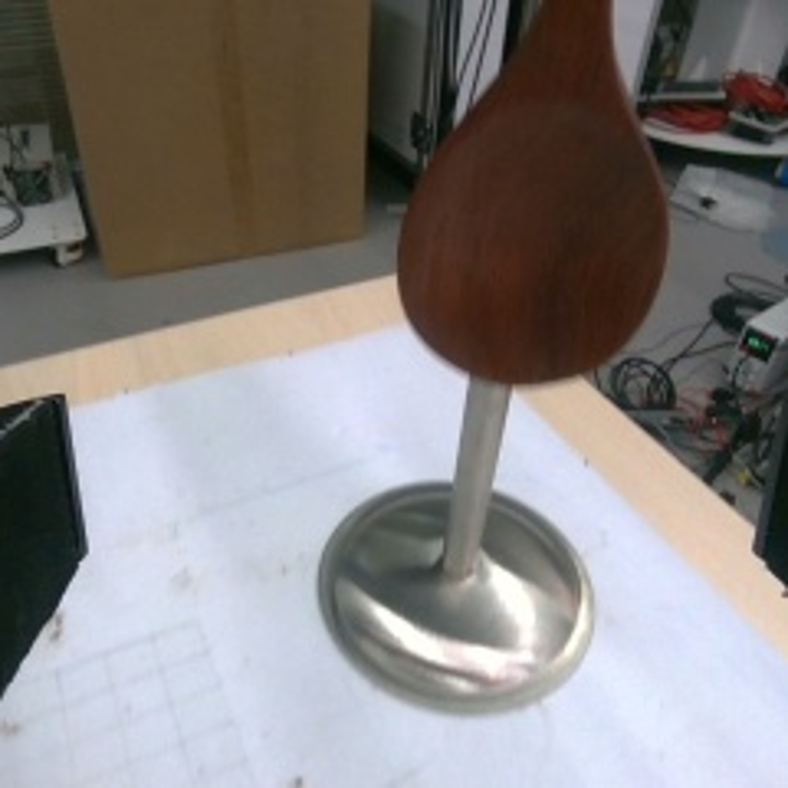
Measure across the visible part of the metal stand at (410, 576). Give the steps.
True size: about 14.1 cm
Endpoints: (322, 612), (545, 523)
Apparent size = sqrt((545 - 322)^2 + (612 - 523)^2) = 240 px
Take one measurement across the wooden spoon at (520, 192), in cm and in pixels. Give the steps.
True size: about 6.4 cm
Endpoints: (415, 192), (661, 192)
Apparent size = 661 - 415 = 246 px
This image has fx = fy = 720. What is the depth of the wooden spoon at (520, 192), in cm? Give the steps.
Depth = focal length * true size / apparent size = 720 * 6.4 / 246 = 18.7 cm
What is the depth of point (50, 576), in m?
0.083
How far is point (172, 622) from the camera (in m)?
0.373
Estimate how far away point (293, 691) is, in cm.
34.5
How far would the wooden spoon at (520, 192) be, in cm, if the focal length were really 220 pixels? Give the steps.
Depth = focal length * true size / apparent size = 220 * 6.4 / 246 = 5.7 cm
